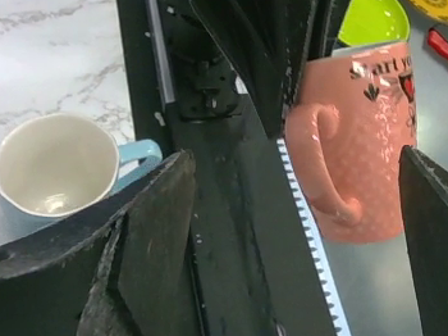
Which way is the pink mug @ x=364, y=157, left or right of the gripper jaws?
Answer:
Right
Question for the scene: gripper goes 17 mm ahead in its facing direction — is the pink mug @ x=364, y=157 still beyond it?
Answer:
Yes
